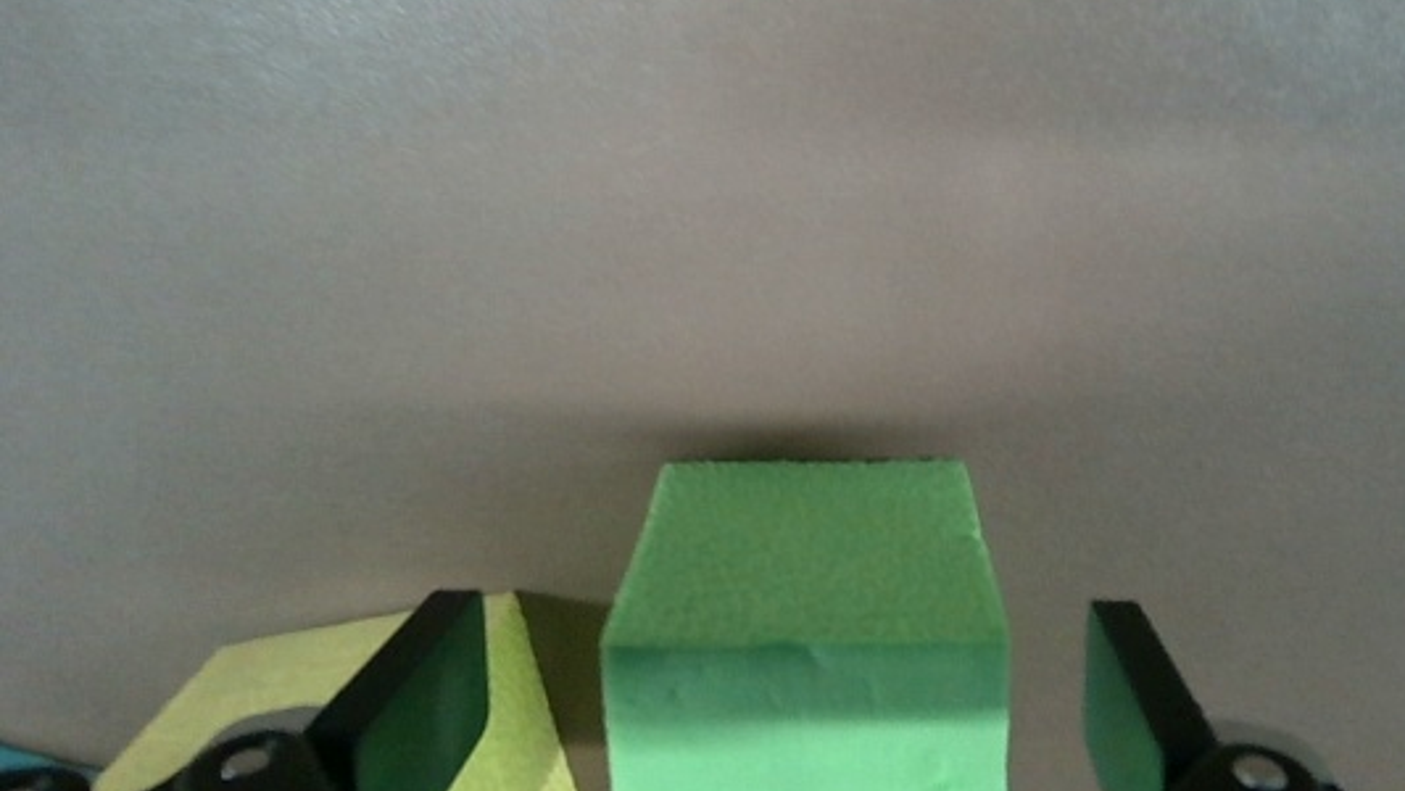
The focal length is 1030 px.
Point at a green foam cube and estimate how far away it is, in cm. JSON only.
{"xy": [805, 636], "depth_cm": 15.2}
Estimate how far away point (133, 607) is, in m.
0.21
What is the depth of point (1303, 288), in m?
0.20
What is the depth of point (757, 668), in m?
0.15
